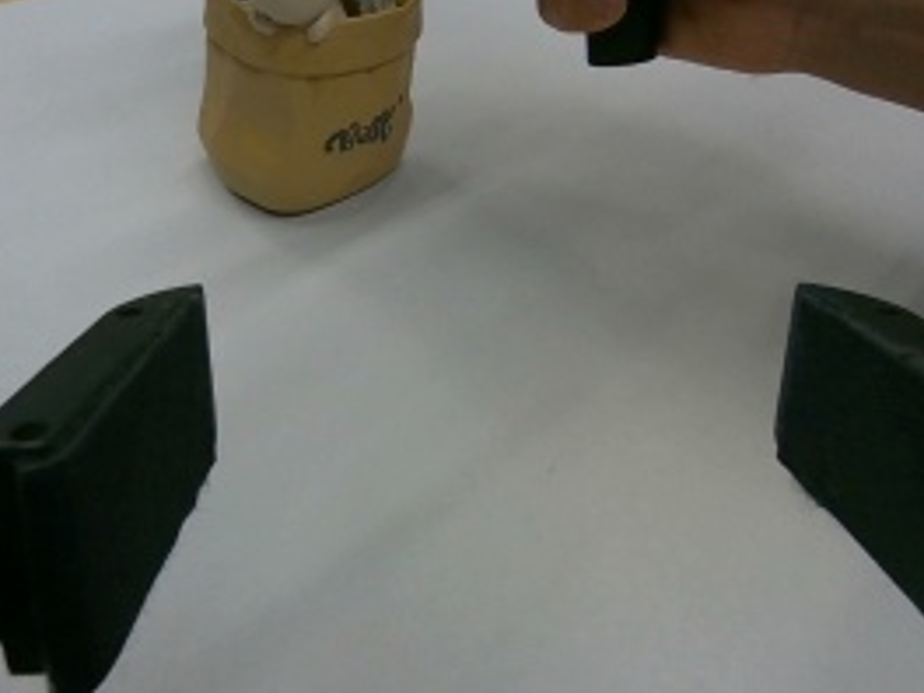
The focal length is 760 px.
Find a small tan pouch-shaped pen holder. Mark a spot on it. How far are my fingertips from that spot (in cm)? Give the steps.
Where the fingertips would meet: pixel (501, 323), depth: about 11.4 cm
Small tan pouch-shaped pen holder: pixel (306, 103), depth: about 26.1 cm
Ahead = object depth - fingertip depth = 26.1 - 11.4 = 14.7 cm
Right of the fingertips: about -5.4 cm
Down from the fingertips: about -6.6 cm
Total distance = sqrt(ahead^2 + right^2 + down^2) = sqrt(14.7^2 + (-5.4)^2 + (-6.6)^2) = 17.0 cm
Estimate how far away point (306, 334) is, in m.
0.253
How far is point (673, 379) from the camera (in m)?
0.259
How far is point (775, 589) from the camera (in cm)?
20.8
